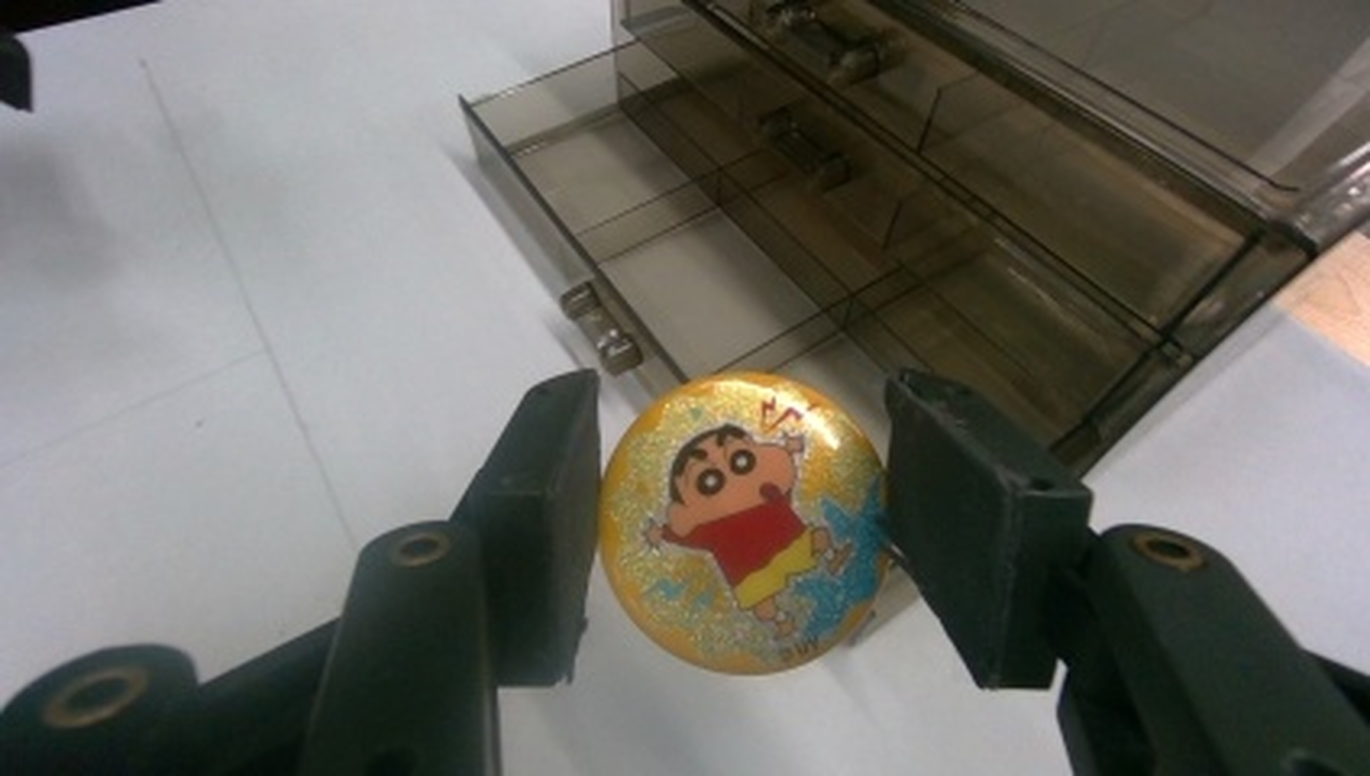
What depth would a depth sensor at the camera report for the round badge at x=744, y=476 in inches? It's roughly 3.4in from the lens.
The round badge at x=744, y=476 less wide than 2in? yes
